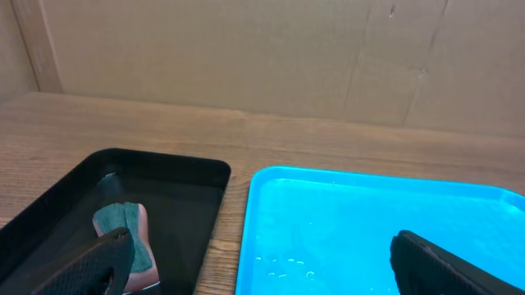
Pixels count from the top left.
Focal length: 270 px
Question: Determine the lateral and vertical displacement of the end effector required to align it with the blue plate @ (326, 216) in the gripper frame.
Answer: 0.082 meters right, 0.158 meters down

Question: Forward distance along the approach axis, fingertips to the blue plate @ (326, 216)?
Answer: 0.199 meters

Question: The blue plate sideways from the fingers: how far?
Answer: 0.082 meters right

